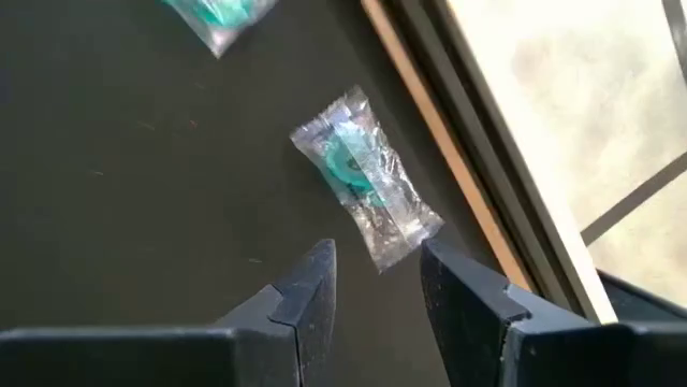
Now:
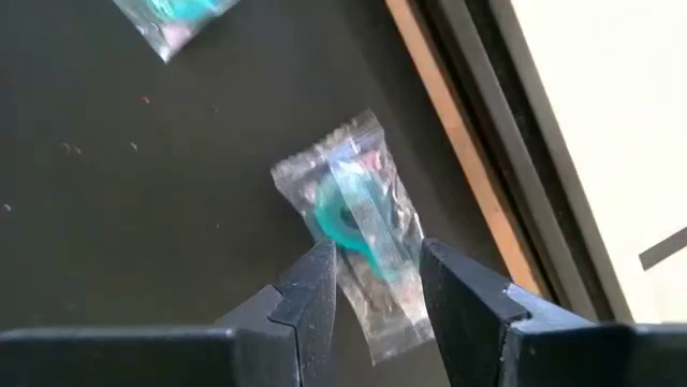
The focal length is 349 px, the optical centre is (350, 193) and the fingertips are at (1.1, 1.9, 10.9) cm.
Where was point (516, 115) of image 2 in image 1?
[462, 84]
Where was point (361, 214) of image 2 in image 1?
[360, 157]
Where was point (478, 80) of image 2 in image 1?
[435, 62]
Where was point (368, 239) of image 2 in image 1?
[368, 175]
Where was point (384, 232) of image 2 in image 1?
[378, 168]
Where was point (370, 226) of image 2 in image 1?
[368, 164]
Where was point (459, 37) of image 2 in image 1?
[420, 34]
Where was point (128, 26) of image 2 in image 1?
[188, 31]
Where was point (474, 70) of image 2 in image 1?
[432, 56]
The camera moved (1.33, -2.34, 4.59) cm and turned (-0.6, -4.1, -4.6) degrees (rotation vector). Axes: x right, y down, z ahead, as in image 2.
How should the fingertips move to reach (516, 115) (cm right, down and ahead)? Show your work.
Same point in image 1: (462, 84)
Lens distortion: small
Corrected for the turn = (462, 84) rotated by (0.6, 4.1, 4.6) degrees = (500, 88)
Disparity in y = 88 - 115 = -27 px
Pixels from centre = 88 - 193 = -105 px
Depth = (focal length * move down - pixels from centre * move ahead) / disparity = (349 * (-2.34) - (-105) * 4.59) / (-27) = (-816.66 - (-481.95)) / (-27) = -334.71 / (-27) = 12.4 cm
Right of the camera = (x - centre x) * depth / focal length = (516 - 350) * 12.4 / 349 = 5.9 cm
Down from the camera = (y - centre y) * depth / focal length = (115 - 193) * 12.4 / 349 = -2.8 cm
Offset = (right, down, depth) - fingertips = (5.9, -2.8, 12.4) - (1.1, 1.9, 10.9) = (4.8, -4.7, 1.5) cm
Between the fingers? no
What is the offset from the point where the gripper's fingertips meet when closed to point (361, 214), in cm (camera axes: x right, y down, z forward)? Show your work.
Same point in image 1: (360, 157)
Lens distortion: small
Corrected for the turn = (360, 157) rotated by (0.6, 4.1, 4.6) degrees = (388, 155)
Disparity in y = 155 - 214 = -59 px
Pixels from centre = 155 - 193 = -38 px
Depth = (focal length * move down - pixels from centre * move ahead) / disparity = (349 * (-2.34) - (-38) * 4.59) / (-59) = (-816.66 - (-174.42)) / (-59) = -642.24 / (-59) = 10.9 cm
Right of the camera = (x - centre x) * depth / focal length = (361 - 350) * 10.9 / 349 = 0.3 cm
Down from the camera = (y - centre y) * depth / focal length = (214 - 193) * 10.9 / 349 = 0.7 cm
Offset = (right, down, depth) - fingertips = (0.3, 0.7, 10.9) - (1.1, 1.9, 10.9) = (-0.8, -1.2, 0.0) cm
Between the fingers? maybe
